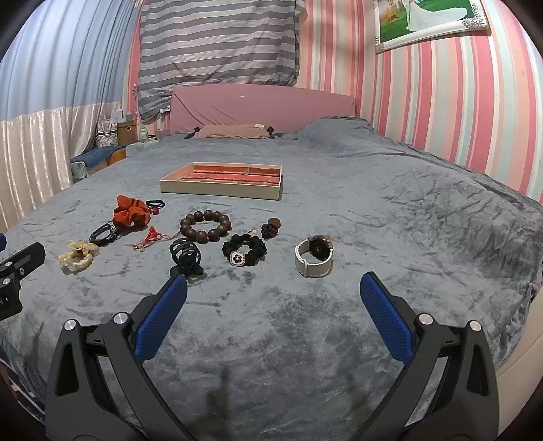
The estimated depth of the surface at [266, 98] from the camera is 1.92 m.
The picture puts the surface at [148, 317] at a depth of 0.07 m.
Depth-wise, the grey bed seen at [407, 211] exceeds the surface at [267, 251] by 0.13 m.
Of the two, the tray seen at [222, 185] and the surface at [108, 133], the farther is the surface at [108, 133].
